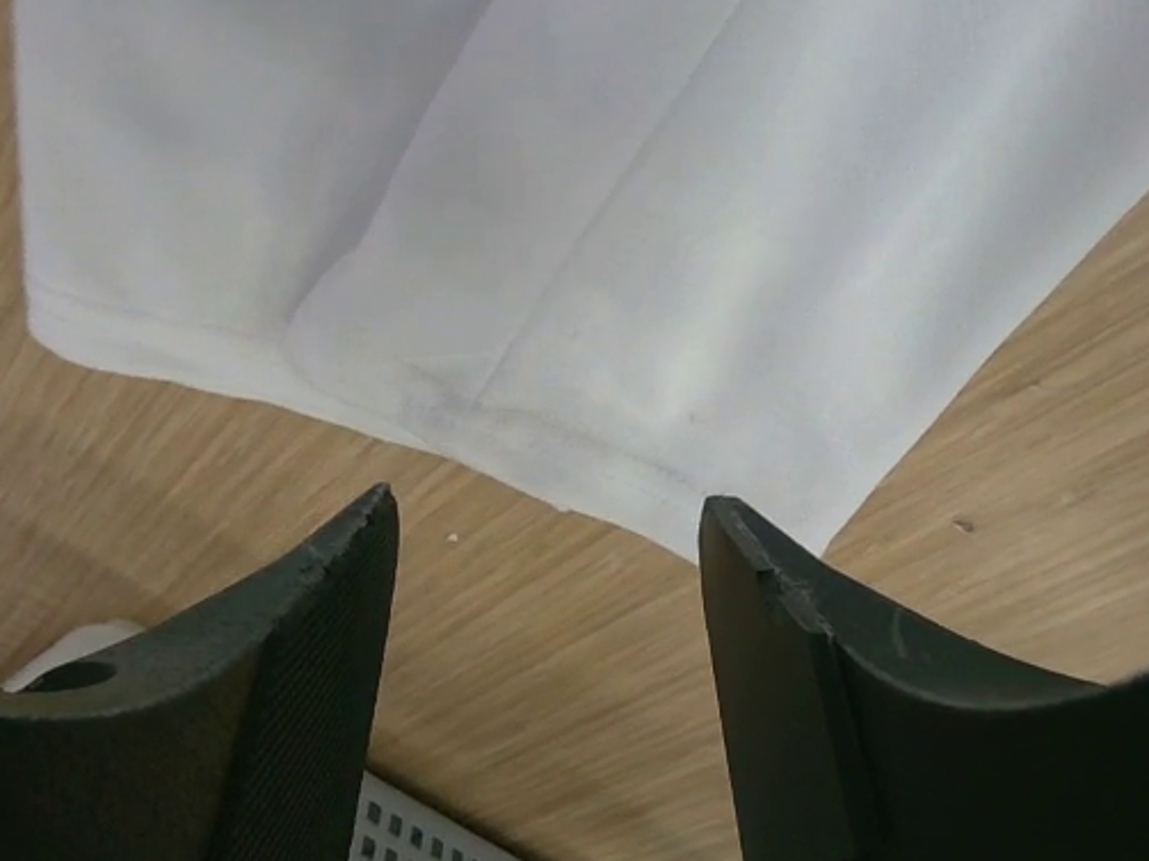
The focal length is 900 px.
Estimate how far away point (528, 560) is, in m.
0.261
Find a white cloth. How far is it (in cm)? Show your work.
Pixel: (627, 176)
Edge pixels: (23, 196), (1141, 196)
Size in pixels = 1141 - 23 = 1118 px
Real size ~ 23.7 cm
Depth = focal length * real size / size in pixels = 900 * 23.7 / 1118 = 19.1 cm
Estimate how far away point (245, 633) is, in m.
0.086
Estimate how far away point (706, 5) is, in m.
0.158
